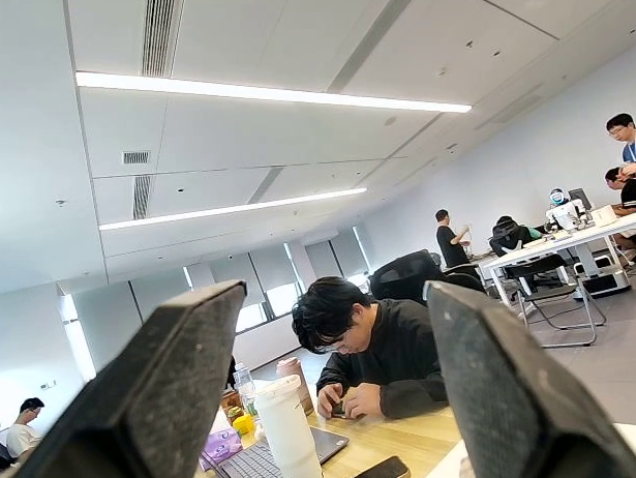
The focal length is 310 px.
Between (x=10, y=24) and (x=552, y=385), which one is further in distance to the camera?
(x=10, y=24)

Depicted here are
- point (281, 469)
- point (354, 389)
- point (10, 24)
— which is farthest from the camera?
point (10, 24)

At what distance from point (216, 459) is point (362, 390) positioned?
437 mm

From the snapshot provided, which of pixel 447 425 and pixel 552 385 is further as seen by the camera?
pixel 447 425

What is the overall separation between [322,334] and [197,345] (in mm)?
793

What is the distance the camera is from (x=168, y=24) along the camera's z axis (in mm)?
1672

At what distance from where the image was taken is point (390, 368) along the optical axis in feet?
2.752

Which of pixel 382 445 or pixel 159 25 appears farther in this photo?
pixel 159 25

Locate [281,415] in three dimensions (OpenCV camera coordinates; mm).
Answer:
(-70, 339, 583)

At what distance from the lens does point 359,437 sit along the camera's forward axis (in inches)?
26.93

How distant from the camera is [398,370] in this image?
0.824 meters

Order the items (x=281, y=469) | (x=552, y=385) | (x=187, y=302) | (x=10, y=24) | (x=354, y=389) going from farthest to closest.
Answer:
(x=10, y=24) → (x=354, y=389) → (x=281, y=469) → (x=187, y=302) → (x=552, y=385)

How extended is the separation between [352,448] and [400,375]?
24.3 centimetres

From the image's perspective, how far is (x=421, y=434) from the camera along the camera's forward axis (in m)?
0.607

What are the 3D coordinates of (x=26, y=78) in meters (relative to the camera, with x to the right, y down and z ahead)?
(-1.509, -0.830, 1.688)

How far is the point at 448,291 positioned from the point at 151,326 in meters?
0.074

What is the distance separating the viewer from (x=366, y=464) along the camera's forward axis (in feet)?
1.905

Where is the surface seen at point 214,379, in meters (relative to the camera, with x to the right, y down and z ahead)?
(-0.026, 0.035, 0.078)

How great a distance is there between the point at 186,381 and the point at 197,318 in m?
0.013

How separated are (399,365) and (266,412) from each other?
39.8 centimetres

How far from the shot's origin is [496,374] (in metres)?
0.060

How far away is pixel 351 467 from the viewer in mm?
587

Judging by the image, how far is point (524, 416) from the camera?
0.170ft
